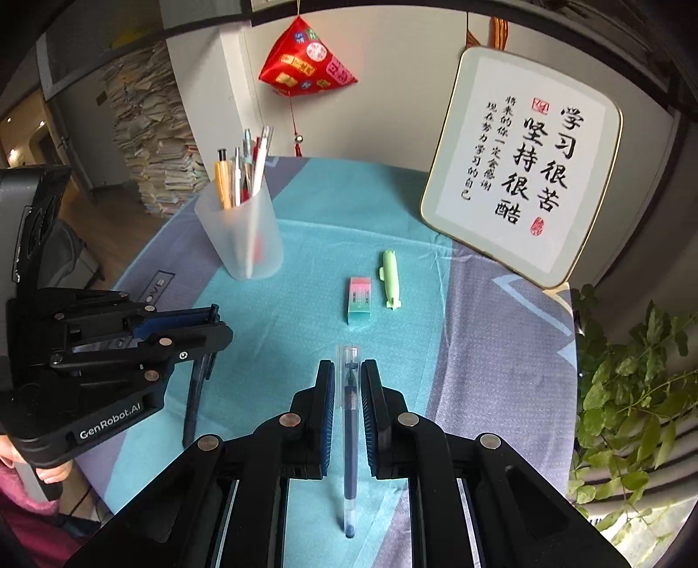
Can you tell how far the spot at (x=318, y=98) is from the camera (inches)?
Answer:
It's 20.4 in away.
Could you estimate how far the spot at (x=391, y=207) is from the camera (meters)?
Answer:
0.335 m, roughly.
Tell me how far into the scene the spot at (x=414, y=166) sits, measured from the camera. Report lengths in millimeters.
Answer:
It's 587 mm away.
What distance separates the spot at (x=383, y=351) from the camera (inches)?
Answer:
It's about 8.7 in away.
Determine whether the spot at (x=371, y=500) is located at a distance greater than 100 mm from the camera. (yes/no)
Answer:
yes
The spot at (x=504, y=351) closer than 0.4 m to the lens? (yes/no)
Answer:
yes
